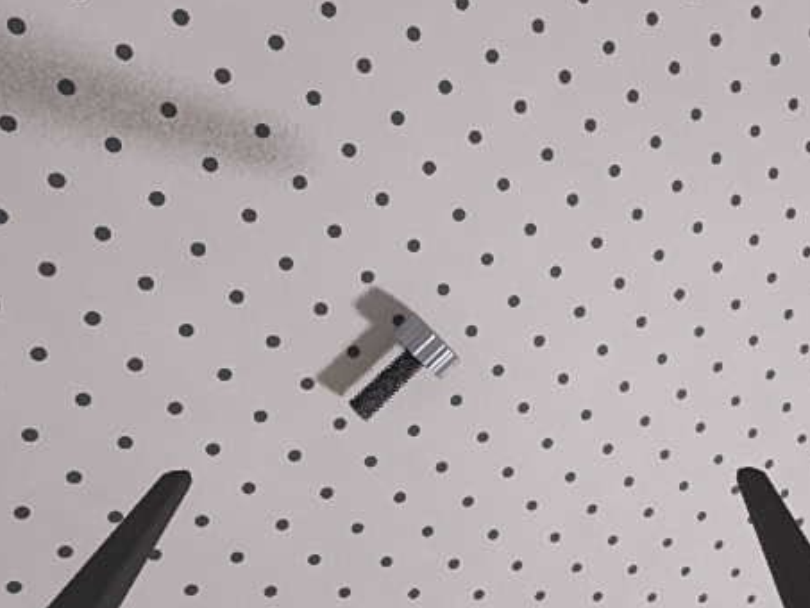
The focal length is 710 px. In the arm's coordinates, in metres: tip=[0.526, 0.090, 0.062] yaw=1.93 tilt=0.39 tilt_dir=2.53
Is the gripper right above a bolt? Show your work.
Bolt: at (405, 365)
Spot straight below the gripper: (395, 346)
Gap right in the picture ≈ 0.001 m
Gap up in the picture ≈ -0.001 m
Picture right, in the arm's axes = (cos(yaw), sin(yaw)) = (cos(1.93), sin(1.93)) = (-0.352, 0.936)
Picture up, in the arm's axes = (-sin(yaw), cos(yaw)) = (-0.936, -0.352)
Move = gap right * picture right + gap up * picture up = 0.001 * (-0.352, 0.936) + (-0.001) * (-0.936, -0.352) = (0.001, 0.001) m
Target = tip + move = (0.526, 0.090) + (0.001, 0.001) = (0.527, 0.091) m
Length of the move = sqrt(0.001^2 + 0.001^2) = 0.001 m
Lined up (within 0.02 m)? 0.001 < 0.02, so yes
